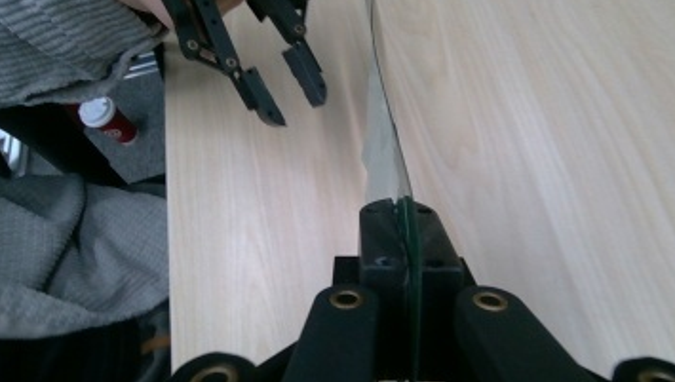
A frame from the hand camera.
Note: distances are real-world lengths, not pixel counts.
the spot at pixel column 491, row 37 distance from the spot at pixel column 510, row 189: 142 mm
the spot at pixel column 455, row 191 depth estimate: 310 mm
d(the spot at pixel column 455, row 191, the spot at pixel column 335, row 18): 208 mm
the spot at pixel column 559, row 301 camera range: 266 mm
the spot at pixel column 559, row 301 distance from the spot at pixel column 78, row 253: 451 mm
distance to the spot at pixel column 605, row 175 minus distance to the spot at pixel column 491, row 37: -64 mm
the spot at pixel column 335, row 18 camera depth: 398 mm
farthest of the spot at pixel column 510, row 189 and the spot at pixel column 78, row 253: The spot at pixel column 78, row 253
